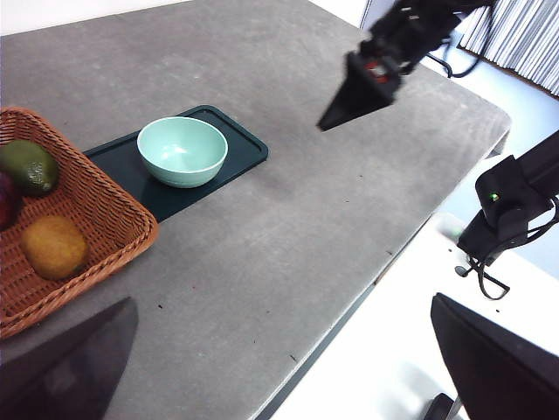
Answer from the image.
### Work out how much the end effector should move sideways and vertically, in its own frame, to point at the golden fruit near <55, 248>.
23.7 cm left; 10.8 cm down

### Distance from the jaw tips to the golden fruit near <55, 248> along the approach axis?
26.4 cm

